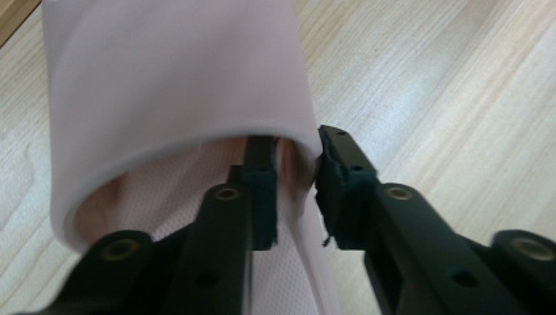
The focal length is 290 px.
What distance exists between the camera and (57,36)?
4.81 inches

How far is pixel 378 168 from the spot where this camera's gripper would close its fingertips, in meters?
0.063

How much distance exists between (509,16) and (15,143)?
27.2cm

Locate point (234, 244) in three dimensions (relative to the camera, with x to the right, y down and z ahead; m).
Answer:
(-0.009, 0.019, 0.061)

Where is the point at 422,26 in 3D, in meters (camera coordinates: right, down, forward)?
(0.081, -0.073, 0.158)

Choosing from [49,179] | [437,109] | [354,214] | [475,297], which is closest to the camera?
[475,297]

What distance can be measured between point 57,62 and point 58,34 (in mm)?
12

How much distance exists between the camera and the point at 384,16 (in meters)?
0.155

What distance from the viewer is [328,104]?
15.2cm

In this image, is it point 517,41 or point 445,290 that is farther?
point 517,41

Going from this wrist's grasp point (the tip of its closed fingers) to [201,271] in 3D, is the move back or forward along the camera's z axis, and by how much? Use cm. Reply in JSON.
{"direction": "back", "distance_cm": 5.7}

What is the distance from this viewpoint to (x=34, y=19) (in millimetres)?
129

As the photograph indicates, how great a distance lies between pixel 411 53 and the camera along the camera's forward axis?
15.7cm

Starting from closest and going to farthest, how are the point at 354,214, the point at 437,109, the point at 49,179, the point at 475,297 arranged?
the point at 475,297 < the point at 354,214 < the point at 49,179 < the point at 437,109

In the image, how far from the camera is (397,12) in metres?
0.156

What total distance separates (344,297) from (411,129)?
9.9cm

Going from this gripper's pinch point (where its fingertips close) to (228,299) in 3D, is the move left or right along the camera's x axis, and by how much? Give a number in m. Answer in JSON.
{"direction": "left", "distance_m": 0.018}

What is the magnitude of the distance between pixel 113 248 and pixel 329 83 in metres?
0.126

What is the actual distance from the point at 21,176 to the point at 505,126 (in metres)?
0.258

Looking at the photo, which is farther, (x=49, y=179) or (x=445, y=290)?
(x=49, y=179)

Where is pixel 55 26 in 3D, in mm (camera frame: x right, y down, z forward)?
(-97, -57, 123)

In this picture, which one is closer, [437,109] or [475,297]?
[475,297]

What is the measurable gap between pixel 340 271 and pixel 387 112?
0.296ft

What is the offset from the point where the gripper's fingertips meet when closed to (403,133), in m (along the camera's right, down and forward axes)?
(0.059, -0.015, 0.045)

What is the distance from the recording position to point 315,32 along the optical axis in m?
0.151

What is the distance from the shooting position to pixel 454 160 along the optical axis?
0.524 ft

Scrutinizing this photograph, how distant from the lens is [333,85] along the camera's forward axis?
6.01 inches
